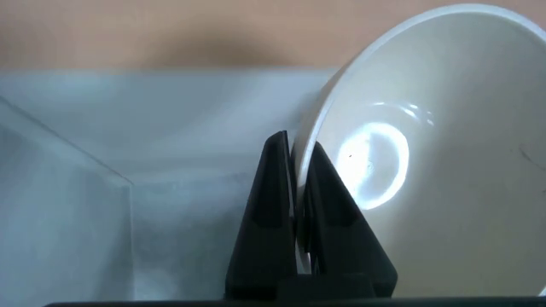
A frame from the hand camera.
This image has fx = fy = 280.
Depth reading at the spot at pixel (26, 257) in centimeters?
That's 31.0 centimetres.
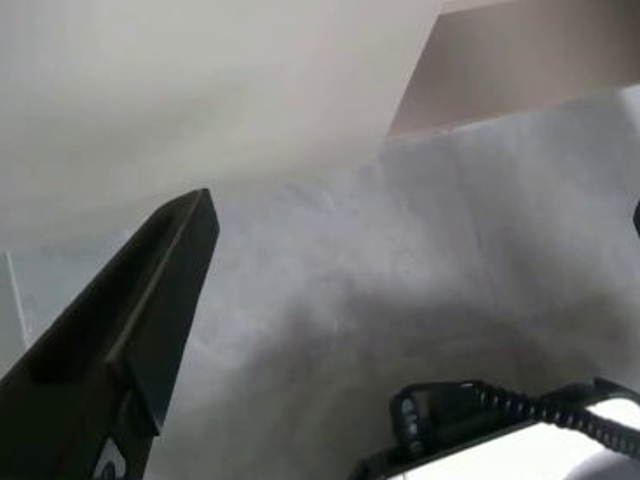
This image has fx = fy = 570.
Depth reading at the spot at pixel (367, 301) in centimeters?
That's 69.7 centimetres.
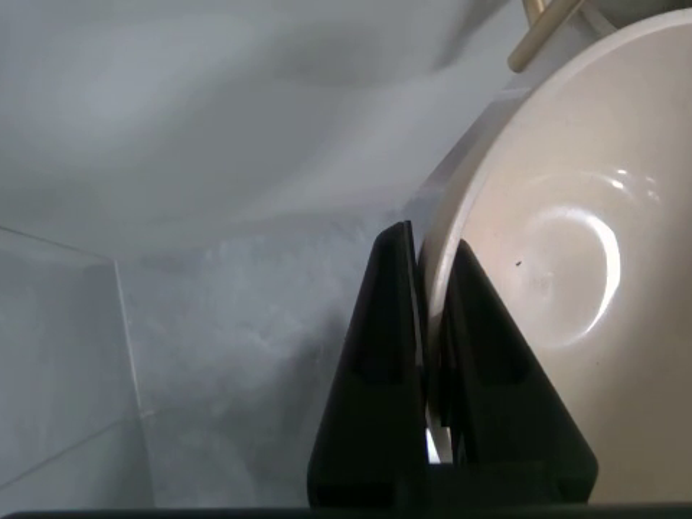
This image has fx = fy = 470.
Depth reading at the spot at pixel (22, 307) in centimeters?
That's 45.2 centimetres.
